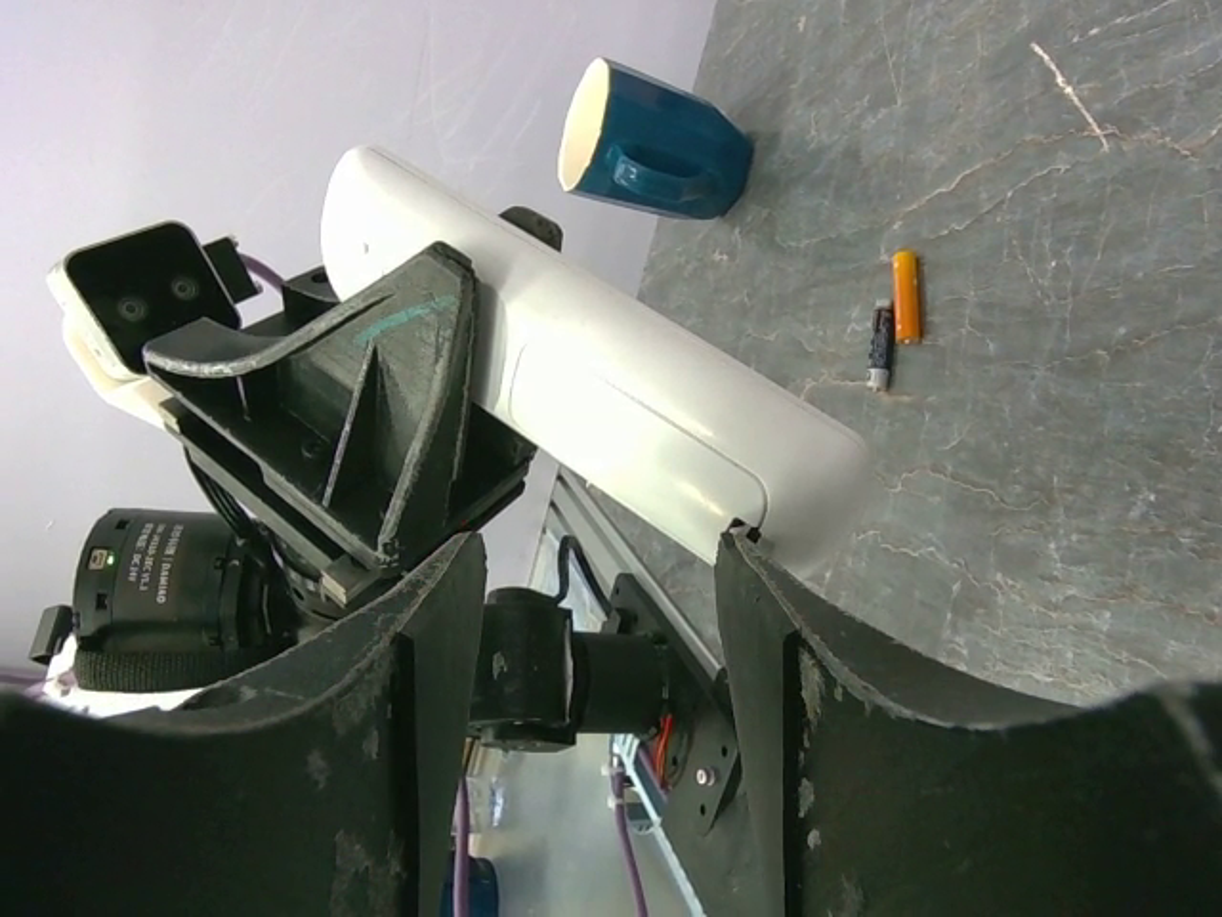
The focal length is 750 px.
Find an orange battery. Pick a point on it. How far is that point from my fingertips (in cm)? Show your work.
Where the fingertips would meet: pixel (596, 551), depth ≈ 14.9 cm
Orange battery: pixel (905, 268), depth ≈ 33.7 cm
Forward = object depth - fingertip depth = 33.7 - 14.9 = 18.8 cm
Right of the fingertips ≈ 13.8 cm
Down from the fingertips ≈ -10.5 cm
Distance = √(forward² + right² + down²) = √(18.8² + 13.8² + (-10.5)²) = 25.6 cm
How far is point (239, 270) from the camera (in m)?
0.267
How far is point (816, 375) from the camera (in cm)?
39.8
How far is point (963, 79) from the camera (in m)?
0.331
